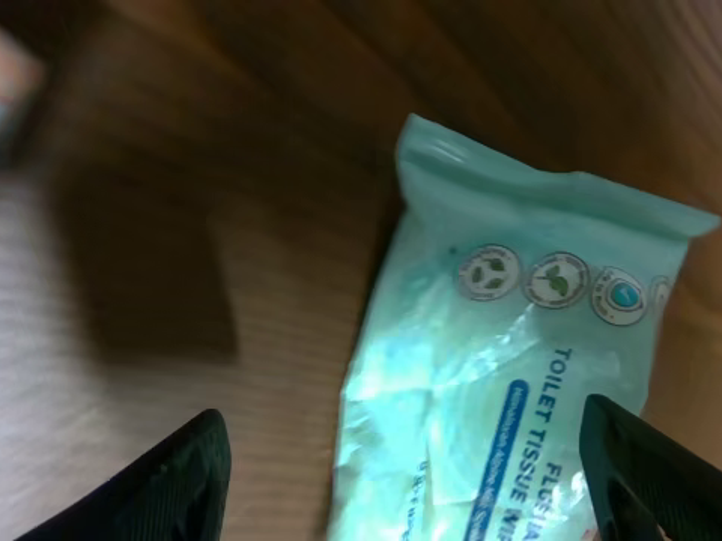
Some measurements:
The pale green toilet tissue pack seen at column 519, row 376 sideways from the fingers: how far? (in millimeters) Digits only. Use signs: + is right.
31

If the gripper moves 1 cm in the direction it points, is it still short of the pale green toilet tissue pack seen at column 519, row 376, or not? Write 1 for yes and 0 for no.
1

